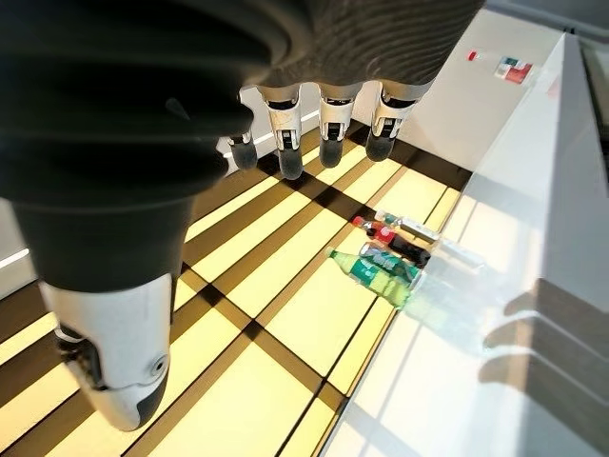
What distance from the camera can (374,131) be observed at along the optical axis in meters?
0.165

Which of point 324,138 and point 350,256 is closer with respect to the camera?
point 324,138

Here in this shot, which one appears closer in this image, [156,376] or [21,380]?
[156,376]

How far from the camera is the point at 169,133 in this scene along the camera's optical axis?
2.27 inches

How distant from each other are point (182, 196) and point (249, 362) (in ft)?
2.255

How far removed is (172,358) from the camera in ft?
2.201

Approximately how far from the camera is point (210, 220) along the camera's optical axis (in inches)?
37.48

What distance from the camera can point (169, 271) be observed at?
0.240ft

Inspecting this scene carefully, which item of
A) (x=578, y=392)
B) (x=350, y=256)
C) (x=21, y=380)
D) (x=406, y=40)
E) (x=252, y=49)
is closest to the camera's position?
(x=252, y=49)

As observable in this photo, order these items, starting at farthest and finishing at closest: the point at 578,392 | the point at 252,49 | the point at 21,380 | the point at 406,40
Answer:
1. the point at 21,380
2. the point at 578,392
3. the point at 406,40
4. the point at 252,49

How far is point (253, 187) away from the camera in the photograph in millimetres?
1090

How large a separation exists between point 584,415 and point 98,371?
7.79 inches

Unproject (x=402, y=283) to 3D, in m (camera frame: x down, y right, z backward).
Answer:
(0.100, 0.274, -0.740)

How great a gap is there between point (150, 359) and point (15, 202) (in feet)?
0.151

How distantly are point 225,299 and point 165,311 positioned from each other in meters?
0.721

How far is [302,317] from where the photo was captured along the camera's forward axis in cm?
75.7

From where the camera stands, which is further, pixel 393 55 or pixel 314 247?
pixel 314 247

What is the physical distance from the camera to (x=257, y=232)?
0.936 metres

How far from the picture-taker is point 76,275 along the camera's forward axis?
61 mm

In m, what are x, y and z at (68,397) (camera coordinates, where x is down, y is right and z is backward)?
(0.290, -0.416, -0.565)

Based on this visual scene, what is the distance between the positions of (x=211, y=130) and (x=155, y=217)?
22mm

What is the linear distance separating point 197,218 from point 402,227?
0.622m

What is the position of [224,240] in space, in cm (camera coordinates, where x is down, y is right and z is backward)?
(-0.7, -19.7, -89.7)
